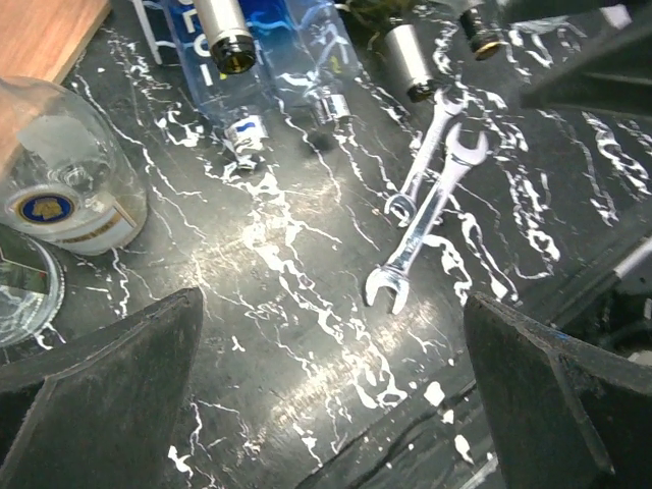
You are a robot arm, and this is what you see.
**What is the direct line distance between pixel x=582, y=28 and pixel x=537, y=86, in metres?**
0.396 m

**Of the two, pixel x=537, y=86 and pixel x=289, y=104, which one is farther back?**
pixel x=289, y=104

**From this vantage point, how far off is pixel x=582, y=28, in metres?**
0.538 m

